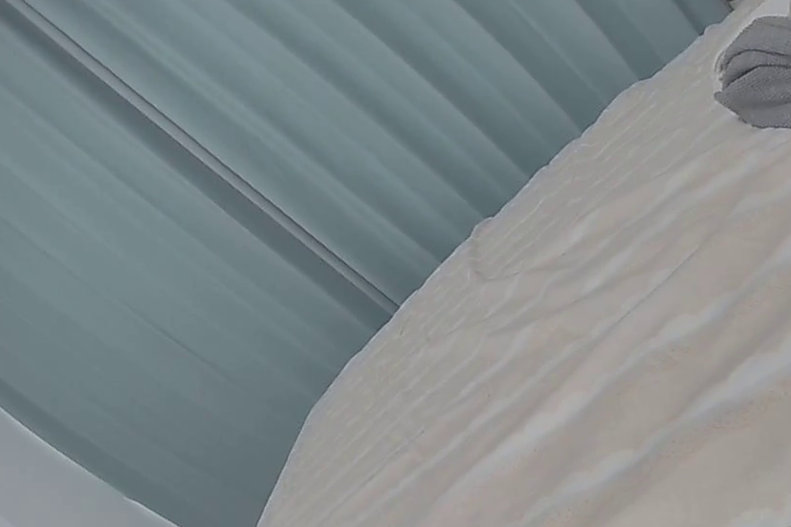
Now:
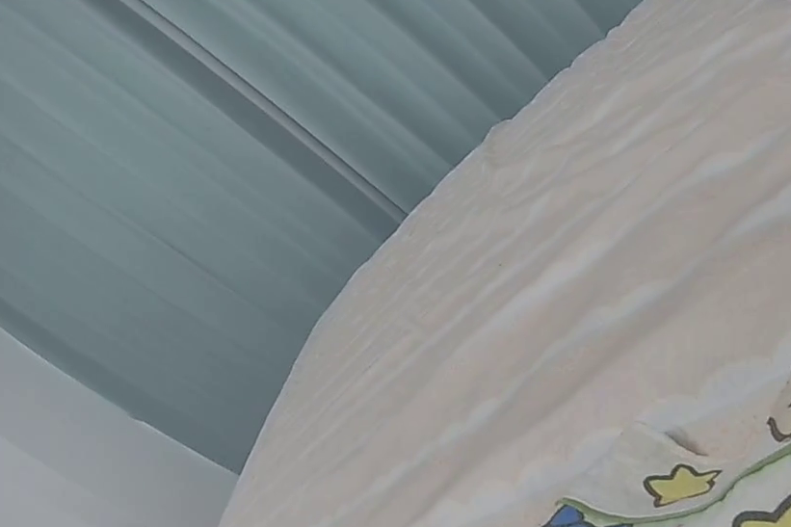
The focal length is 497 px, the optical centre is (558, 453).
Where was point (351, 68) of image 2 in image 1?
[339, 167]
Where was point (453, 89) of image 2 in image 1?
[437, 185]
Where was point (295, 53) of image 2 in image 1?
[286, 152]
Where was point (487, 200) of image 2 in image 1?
[474, 316]
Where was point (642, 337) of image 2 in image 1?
[614, 509]
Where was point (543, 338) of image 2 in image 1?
[531, 491]
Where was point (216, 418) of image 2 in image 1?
[213, 501]
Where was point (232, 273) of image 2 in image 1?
[228, 361]
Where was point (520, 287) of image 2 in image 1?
[509, 429]
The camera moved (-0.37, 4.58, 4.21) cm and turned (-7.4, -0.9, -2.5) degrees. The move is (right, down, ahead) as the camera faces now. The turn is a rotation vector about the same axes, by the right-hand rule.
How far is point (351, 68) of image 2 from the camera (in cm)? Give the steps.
Same point in image 1: (339, 167)
Lens distortion: too large to triangulate
Depth ≈ 106.0 cm
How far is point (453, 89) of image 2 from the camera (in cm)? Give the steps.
Same point in image 1: (437, 185)
Lens distortion: too large to triangulate
Depth ≈ 112.9 cm
